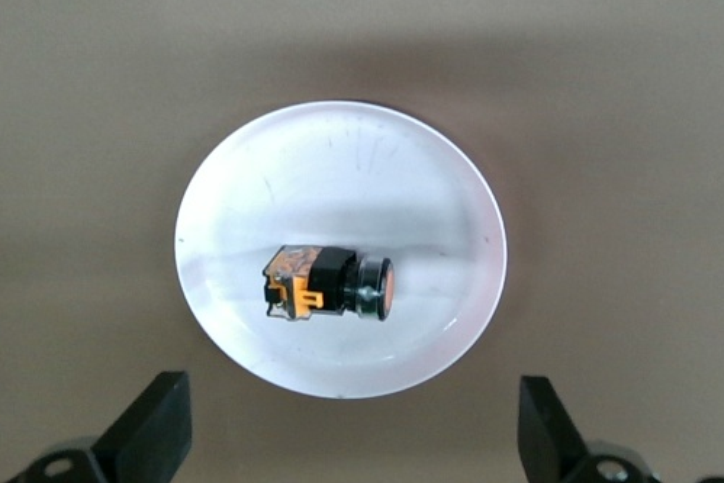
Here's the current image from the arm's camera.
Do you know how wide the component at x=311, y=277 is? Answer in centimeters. 3.7cm
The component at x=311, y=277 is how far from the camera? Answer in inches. 11.8in
